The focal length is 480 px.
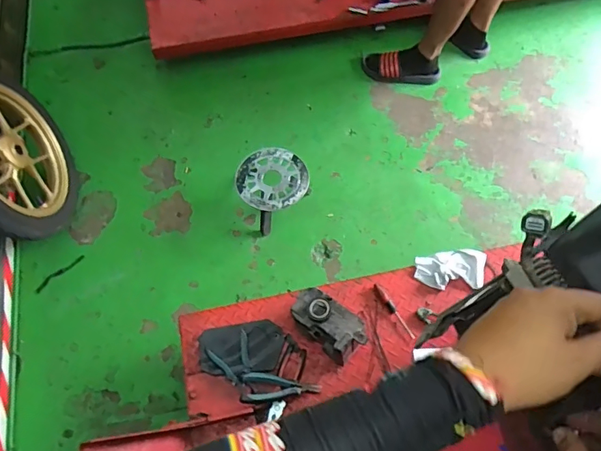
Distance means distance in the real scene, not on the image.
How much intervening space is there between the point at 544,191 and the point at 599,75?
541 mm

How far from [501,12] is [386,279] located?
1.34m

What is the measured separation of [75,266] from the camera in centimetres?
149.0

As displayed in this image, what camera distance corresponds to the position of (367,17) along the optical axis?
1821 mm

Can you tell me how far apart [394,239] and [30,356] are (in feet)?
3.65

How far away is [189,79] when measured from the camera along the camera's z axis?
6.104 ft

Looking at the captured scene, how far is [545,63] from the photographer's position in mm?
1837

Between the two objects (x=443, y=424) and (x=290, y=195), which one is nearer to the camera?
(x=443, y=424)

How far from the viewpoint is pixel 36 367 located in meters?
1.35

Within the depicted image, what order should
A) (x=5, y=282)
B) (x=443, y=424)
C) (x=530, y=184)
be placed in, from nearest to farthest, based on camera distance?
(x=443, y=424), (x=5, y=282), (x=530, y=184)

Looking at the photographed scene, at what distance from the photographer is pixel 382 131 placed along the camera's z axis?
1682mm

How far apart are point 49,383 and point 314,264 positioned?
0.82 meters

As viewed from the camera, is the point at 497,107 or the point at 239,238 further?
the point at 497,107

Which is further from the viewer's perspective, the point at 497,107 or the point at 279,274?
the point at 497,107

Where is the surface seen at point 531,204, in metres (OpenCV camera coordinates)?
(0.741, -0.066, 1.550)

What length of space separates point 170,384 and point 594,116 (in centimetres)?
165.9

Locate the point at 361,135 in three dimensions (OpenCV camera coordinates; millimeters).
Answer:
(211, -314, 1680)

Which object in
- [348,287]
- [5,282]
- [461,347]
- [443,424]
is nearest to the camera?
[443,424]

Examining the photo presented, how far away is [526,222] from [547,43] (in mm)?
1821

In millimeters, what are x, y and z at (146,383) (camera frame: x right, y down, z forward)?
(-425, 437, 1334)

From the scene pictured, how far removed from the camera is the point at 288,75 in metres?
1.80

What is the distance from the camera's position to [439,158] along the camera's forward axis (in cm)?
162.9

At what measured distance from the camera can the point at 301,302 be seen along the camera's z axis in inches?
45.72
